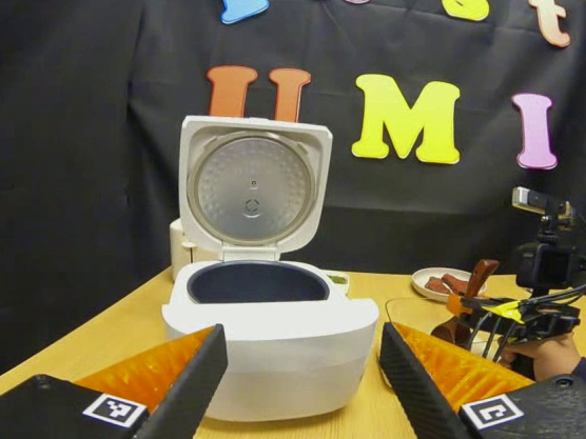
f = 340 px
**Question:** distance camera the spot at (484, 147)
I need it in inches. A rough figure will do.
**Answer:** That's 34 inches.

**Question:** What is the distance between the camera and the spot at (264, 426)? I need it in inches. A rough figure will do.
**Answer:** 12 inches, roughly.

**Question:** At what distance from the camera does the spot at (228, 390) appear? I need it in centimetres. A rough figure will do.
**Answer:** Its depth is about 28 centimetres.

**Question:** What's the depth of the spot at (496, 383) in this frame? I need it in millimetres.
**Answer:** I'd estimate 84 millimetres.

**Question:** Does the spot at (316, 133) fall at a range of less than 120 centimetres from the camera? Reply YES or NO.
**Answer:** YES

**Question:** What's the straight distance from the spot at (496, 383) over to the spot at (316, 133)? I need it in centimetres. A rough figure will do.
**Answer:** I'd say 44 centimetres.

